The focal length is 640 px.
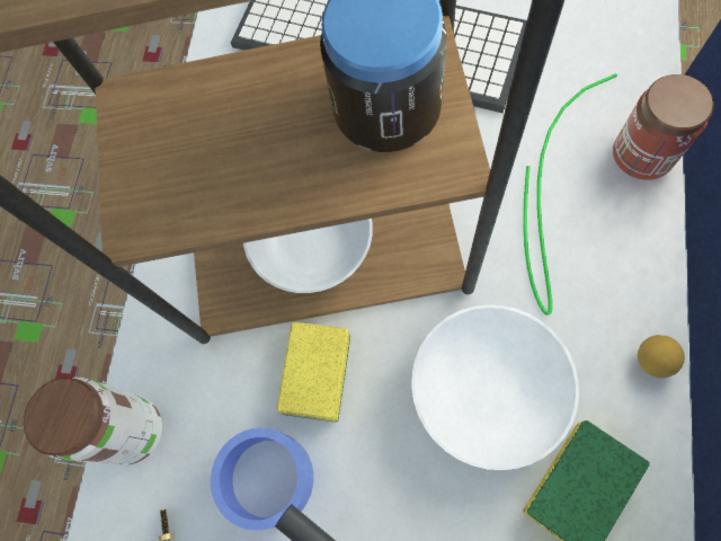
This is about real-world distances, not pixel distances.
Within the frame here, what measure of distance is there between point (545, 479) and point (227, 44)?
64.7 cm

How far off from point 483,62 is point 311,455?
0.500 m

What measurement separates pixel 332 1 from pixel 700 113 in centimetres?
41.5

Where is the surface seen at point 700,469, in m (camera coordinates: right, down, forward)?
(0.453, 0.266, 0.867)

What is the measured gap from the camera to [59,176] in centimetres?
175.9

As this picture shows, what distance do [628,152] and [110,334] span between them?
131.4 cm

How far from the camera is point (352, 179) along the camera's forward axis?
485mm

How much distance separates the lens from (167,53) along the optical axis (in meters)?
1.863

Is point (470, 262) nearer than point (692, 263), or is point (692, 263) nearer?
point (470, 262)

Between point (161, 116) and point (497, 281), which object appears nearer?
point (161, 116)

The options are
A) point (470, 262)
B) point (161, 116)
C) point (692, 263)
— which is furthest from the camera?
point (692, 263)

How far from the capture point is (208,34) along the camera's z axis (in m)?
0.847

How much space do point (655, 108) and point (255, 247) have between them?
1.419 ft

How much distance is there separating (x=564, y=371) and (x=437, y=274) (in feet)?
0.546

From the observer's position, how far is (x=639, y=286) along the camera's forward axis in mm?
696

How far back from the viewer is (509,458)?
2.029 feet

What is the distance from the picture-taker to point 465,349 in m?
0.678

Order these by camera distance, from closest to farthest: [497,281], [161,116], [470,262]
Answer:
[161,116], [470,262], [497,281]

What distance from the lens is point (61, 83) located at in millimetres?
1858

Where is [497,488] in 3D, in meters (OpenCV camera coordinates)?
(0.136, 0.217, 0.642)

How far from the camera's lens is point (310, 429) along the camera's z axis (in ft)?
2.210

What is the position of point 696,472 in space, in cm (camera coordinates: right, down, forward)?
(45.4, 27.3, 87.6)
